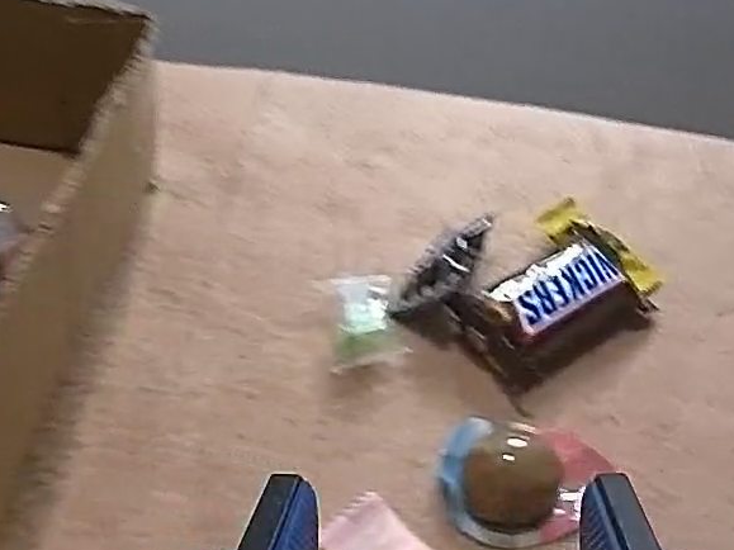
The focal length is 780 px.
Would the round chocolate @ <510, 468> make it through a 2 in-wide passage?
Yes.
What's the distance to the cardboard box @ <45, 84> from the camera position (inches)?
9.8
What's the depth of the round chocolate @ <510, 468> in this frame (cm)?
20.4
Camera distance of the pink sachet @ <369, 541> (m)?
0.191
